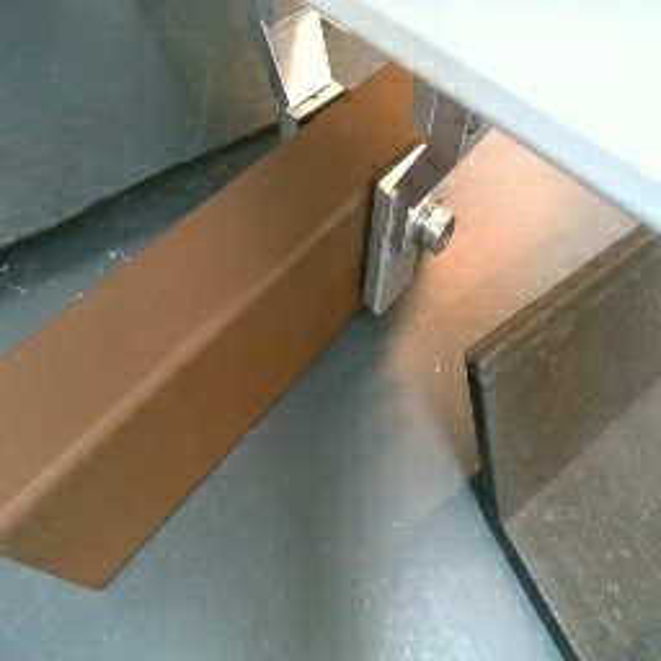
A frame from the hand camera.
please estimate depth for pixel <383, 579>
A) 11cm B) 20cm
A)
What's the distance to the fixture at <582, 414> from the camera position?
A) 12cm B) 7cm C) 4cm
A)
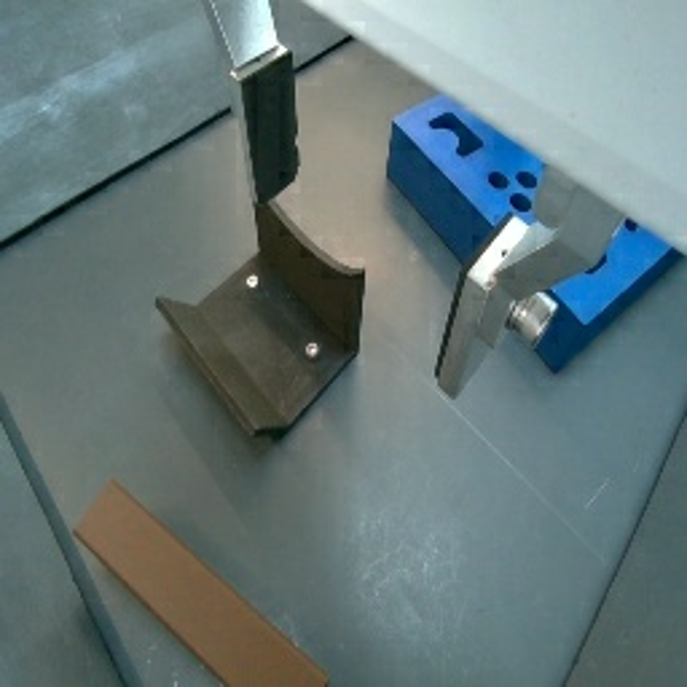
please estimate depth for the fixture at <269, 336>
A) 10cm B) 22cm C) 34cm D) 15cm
C)
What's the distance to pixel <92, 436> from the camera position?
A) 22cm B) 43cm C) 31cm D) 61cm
C)
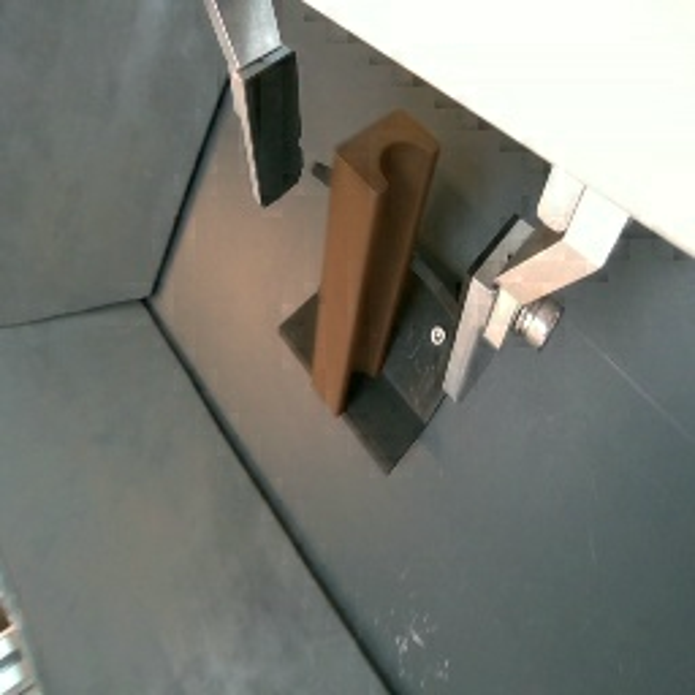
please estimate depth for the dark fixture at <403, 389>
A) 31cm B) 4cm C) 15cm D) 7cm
A)
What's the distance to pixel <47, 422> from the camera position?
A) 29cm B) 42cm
B)
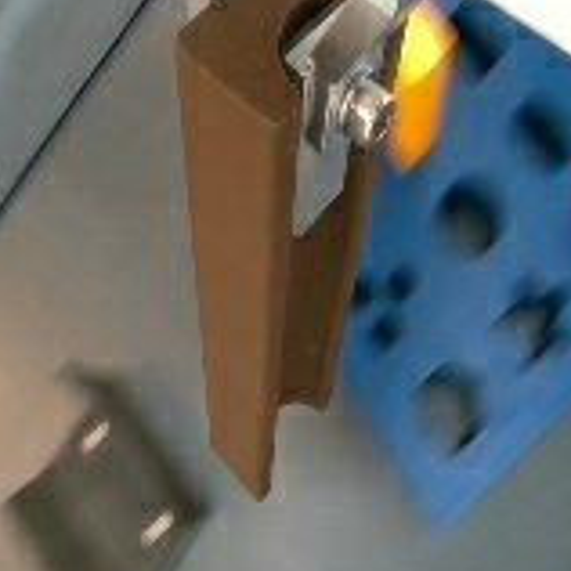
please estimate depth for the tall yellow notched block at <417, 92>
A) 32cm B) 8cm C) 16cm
A)
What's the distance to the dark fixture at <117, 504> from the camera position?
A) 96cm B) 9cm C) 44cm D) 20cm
C)
